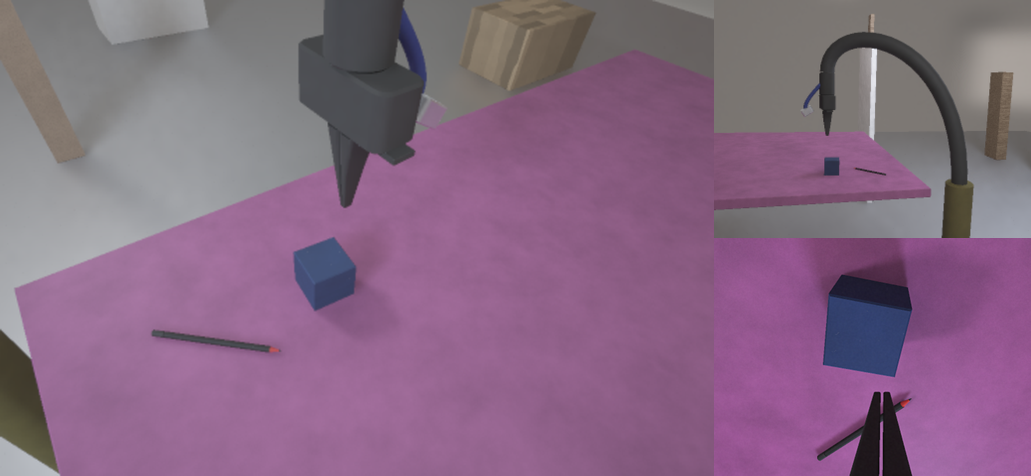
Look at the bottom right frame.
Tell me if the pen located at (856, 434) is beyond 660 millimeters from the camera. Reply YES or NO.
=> NO
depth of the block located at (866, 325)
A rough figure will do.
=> ~175 millimeters
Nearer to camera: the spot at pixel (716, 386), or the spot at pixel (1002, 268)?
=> the spot at pixel (1002, 268)
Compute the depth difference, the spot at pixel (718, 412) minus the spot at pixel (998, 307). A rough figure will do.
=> ~79 millimeters
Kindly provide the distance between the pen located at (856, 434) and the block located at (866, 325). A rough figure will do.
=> ~159 millimeters
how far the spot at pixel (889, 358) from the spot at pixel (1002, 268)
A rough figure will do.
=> ~114 millimeters
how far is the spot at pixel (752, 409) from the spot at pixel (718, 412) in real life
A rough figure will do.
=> ~40 millimeters
